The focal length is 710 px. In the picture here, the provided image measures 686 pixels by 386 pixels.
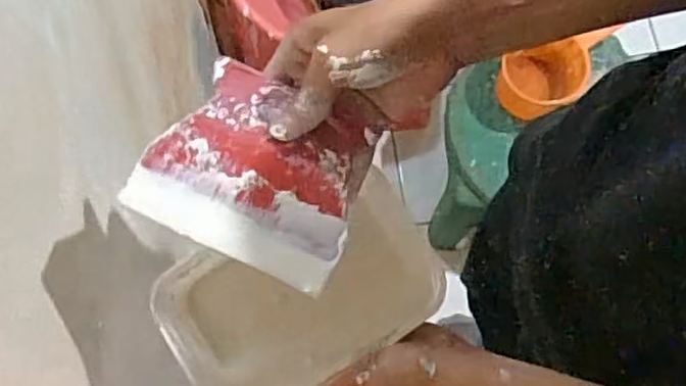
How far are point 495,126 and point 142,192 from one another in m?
0.858

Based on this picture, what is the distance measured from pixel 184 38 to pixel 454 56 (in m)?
0.717

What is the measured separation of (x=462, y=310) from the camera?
1.323m

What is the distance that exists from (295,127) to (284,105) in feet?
0.065

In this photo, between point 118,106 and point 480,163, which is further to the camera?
point 480,163

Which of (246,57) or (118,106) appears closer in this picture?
(118,106)

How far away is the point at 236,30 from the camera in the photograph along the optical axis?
3.900 ft

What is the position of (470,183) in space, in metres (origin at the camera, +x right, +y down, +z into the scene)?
(0.209, -0.016, 1.161)

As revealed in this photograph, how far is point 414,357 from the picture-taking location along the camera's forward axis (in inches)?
17.21

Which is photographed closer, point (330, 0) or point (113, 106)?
point (113, 106)

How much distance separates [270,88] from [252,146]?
3.9 cm

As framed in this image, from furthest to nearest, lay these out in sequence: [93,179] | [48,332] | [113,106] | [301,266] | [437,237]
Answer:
[437,237] → [113,106] → [93,179] → [48,332] → [301,266]

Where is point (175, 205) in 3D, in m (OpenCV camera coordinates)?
(-0.094, 0.007, 0.395)

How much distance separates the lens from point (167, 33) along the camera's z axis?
99.5 centimetres

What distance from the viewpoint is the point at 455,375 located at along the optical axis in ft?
1.426

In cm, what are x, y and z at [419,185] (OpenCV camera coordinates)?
(14.5, -1.5, 134.9)

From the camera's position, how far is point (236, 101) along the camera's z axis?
0.417 meters

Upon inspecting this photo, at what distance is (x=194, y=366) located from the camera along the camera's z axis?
0.446m

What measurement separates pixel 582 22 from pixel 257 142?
202 millimetres

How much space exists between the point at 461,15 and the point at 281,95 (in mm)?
114

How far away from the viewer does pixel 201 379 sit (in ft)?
1.455

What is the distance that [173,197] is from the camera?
396mm

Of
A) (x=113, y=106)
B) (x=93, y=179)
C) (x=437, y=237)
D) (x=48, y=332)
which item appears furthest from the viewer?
(x=437, y=237)
